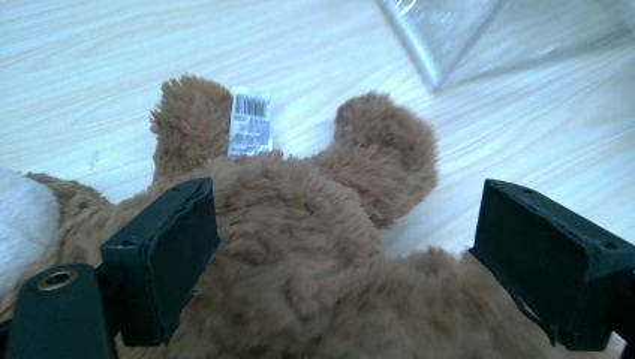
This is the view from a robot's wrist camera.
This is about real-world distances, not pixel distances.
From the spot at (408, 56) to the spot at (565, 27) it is 6.8 inches.
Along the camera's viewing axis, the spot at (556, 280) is 2.7 inches out.
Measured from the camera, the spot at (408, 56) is 11.8 inches away.
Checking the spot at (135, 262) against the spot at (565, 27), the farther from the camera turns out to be the spot at (565, 27).
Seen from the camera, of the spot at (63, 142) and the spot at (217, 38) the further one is the spot at (217, 38).
